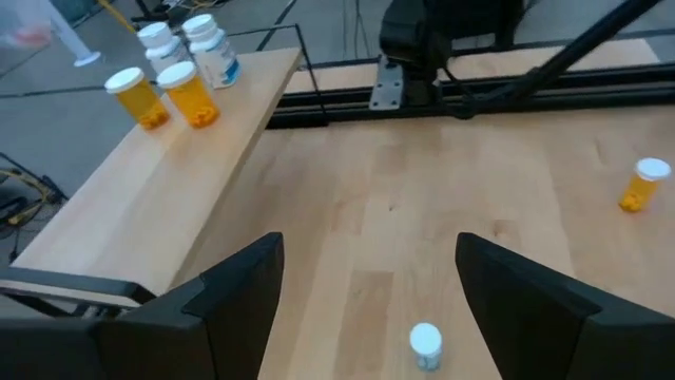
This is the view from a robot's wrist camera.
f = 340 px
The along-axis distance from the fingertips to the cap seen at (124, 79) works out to 12.7 inches.
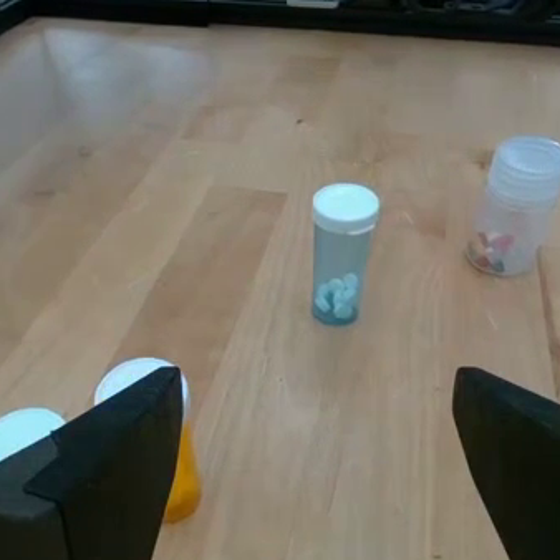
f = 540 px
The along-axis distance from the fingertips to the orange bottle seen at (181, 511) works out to 2.0 inches.
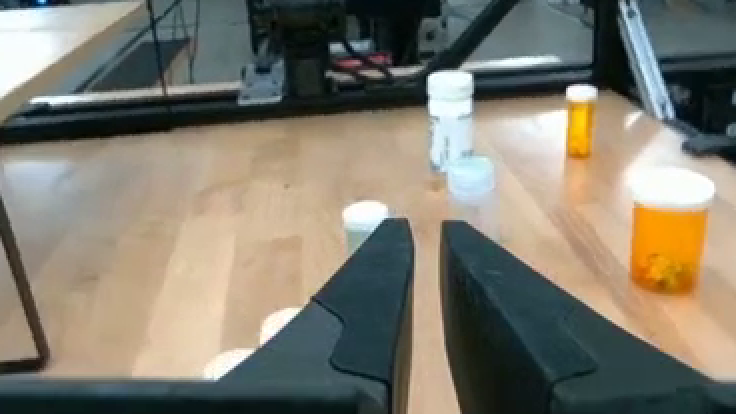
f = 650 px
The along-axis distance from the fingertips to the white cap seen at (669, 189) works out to 9.9 inches.
